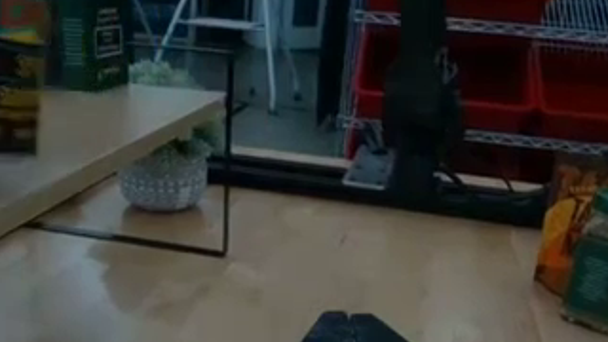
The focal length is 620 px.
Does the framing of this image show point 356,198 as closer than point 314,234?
No

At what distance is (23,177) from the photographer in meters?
0.28

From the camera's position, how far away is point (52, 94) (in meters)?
0.46

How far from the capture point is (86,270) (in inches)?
20.27

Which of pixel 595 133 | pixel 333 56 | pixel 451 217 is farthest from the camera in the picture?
pixel 333 56

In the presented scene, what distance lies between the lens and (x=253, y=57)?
15.160 ft

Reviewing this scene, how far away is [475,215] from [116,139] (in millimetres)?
468

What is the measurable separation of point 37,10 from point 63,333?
0.25m

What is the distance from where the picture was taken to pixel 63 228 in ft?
1.94

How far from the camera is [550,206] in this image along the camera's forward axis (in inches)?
21.01

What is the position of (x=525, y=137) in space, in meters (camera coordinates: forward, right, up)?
(1.873, 0.665, 0.096)

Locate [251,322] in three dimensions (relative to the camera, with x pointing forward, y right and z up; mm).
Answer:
(456, -40, -114)

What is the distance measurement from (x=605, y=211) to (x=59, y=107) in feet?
1.31

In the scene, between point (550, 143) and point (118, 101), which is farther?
point (550, 143)

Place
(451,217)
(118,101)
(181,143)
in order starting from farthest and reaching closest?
(451,217)
(181,143)
(118,101)

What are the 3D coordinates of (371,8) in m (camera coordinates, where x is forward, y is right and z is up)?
(1.989, 0.210, 0.502)

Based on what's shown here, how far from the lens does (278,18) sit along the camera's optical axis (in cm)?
449.6

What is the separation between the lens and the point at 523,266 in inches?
23.19

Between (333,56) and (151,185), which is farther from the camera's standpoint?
(333,56)

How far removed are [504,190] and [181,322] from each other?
457 millimetres

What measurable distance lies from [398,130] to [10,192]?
0.50 m

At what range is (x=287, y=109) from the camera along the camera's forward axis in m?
4.20
